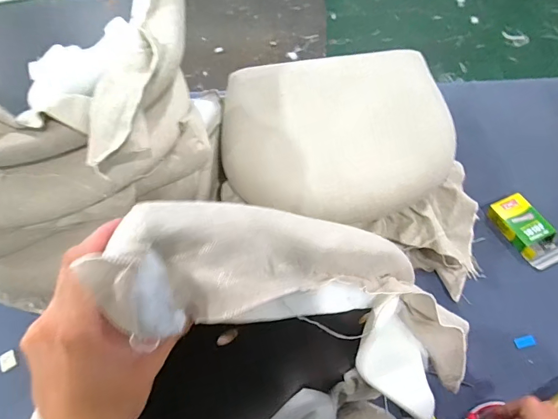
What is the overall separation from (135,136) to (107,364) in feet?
1.081

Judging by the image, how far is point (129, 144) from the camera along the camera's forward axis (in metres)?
0.519

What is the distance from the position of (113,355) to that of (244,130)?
1.833ft

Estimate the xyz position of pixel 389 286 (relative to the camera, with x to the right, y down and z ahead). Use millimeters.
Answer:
(128, 89, 450)

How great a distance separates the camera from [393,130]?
679mm

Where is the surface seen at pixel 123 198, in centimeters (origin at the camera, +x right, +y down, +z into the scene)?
(-24.8, -1.8, 65.8)

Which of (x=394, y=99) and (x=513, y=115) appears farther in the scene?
(x=513, y=115)

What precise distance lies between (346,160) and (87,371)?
50.2 cm

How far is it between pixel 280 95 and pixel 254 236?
23.19 inches

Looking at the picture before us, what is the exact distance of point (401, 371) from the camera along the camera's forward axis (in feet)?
1.593

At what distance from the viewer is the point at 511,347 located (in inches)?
26.74

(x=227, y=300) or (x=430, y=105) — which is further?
(x=430, y=105)

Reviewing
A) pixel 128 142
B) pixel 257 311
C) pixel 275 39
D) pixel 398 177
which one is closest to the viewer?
pixel 257 311

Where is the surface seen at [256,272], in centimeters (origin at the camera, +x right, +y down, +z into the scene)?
(-1.5, 4.4, 28.2)

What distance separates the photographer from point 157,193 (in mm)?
717

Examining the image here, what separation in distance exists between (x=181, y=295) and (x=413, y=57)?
0.815m

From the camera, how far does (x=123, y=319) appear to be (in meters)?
0.250

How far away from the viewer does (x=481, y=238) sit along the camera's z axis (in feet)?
2.674

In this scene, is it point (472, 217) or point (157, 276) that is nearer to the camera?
point (157, 276)

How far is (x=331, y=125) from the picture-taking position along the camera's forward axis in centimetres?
73.3

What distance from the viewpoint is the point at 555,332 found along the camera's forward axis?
0.679 m

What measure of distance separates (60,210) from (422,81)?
2.248 ft

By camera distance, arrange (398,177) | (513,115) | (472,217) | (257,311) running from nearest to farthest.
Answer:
(257,311) < (398,177) < (472,217) < (513,115)
